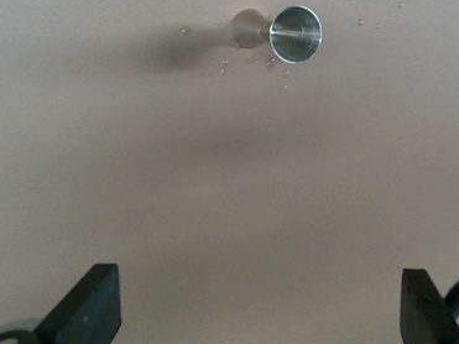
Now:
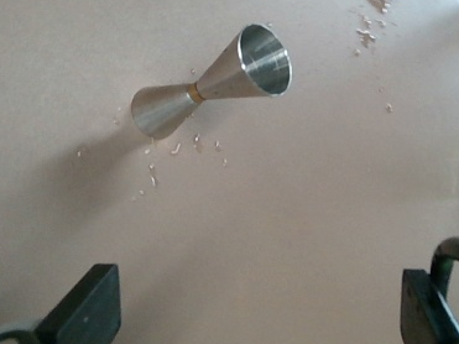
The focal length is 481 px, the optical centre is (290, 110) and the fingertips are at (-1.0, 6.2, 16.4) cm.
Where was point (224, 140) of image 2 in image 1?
[294, 72]
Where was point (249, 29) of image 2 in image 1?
[296, 10]
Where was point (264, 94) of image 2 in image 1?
[280, 58]
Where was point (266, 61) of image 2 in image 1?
[302, 36]
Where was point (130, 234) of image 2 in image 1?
[187, 95]
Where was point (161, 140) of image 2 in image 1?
[243, 49]
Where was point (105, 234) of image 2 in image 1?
[172, 86]
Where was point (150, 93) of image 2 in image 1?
[247, 15]
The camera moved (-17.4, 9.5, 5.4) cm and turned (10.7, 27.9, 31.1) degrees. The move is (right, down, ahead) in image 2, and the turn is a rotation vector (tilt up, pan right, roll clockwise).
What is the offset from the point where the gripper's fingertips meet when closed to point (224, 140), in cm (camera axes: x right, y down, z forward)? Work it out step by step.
Match in image 1: (294, 72)
Lens distortion: small
With the camera's turn undone = (294, 72) rotated by (-10.7, -27.9, -31.1) degrees = (54, 233)
Parallax in x = 54 - 224 = -170 px
Pixels from centre = 54 - 290 = -236 px
Depth = (focal length * move right - pixels from centre * move ahead) / parallax = (481 * (-17.4) - (-236) * 5.4) / (-170) = (-8369.4 - (-1274.4)) / (-170) = -7095 / (-170) = 41.7 cm
Right of the camera = (x - centre x) * depth / focal length = (224 - 290) * 41.7 / 481 = -5.7 cm
Down from the camera = (y - centre y) * depth / focal length = (140 - 110) * 41.7 / 481 = 2.6 cm
Offset = (right, down, depth) - fingertips = (-5.7, 2.6, 41.7) - (-1.0, 6.2, 16.4) = (-4.7, -3.6, 25.3) cm
Between the fingers? no
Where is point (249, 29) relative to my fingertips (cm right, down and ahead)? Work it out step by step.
Match in image 1: (296, 10)
Lens distortion: small
With the camera's turn undone = (296, 10) rotated by (-10.7, -27.9, -31.1) degrees = (21, 172)
Parallax in x = 21 - 249 = -228 px
Pixels from centre = 21 - 290 = -269 px
Depth = (focal length * move right - pixels from centre * move ahead) / parallax = (481 * (-17.4) - (-269) * 5.4) / (-228) = (-8369.4 - (-1452.6)) / (-228) = -6916.8 / (-228) = 30.3 cm
Right of the camera = (x - centre x) * depth / focal length = (249 - 290) * 30.3 / 481 = -2.6 cm
Down from the camera = (y - centre y) * depth / focal length = (29 - 110) * 30.3 / 481 = -5.1 cm
Offset = (right, down, depth) - fingertips = (-2.6, -5.1, 30.3) - (-1.0, 6.2, 16.4) = (-1.6, -11.3, 13.9) cm
Between the fingers? no
